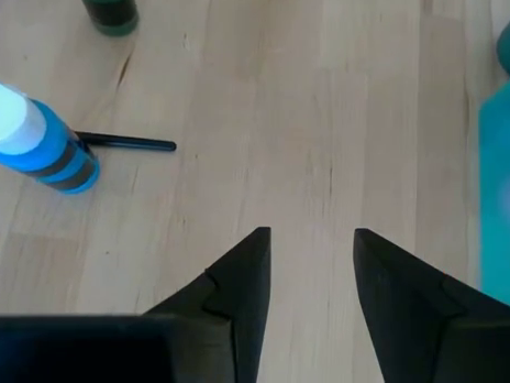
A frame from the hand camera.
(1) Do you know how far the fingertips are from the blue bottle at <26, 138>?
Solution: The blue bottle at <26, 138> is 13.5 cm away.
